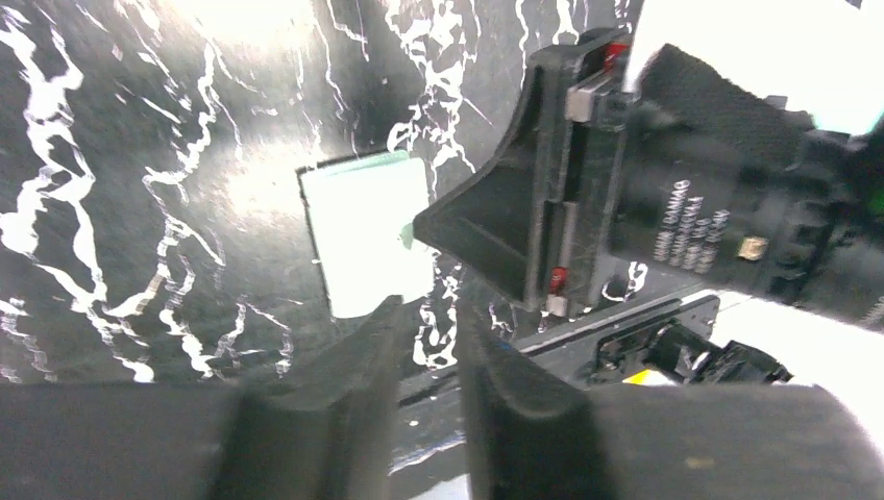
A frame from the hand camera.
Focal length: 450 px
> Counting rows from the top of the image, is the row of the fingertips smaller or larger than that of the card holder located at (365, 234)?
The row number is larger for the fingertips.
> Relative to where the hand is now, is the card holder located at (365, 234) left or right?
Left, judging by the image.
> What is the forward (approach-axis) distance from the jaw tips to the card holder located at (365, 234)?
Approximately 12.9 cm.
